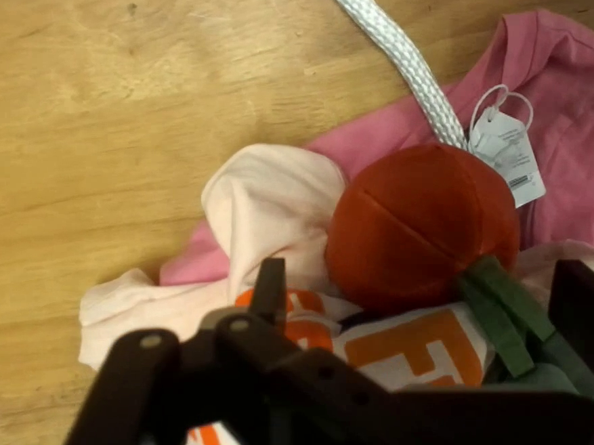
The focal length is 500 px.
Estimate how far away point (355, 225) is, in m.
0.195
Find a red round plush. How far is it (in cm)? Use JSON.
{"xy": [425, 215], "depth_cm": 18.4}
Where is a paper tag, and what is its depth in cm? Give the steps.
Pixel: (500, 139)
Opposite edges: (488, 107), (522, 205)
Span in the image = √((522 − 488)² + (205 − 107)²) = 104 px
Physical span ≈ 5.2 cm
Distance = focal length × physical span / span in the image = 500 × 5.2 / 104 = 25.0 cm
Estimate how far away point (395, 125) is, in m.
0.255
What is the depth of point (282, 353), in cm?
10.1
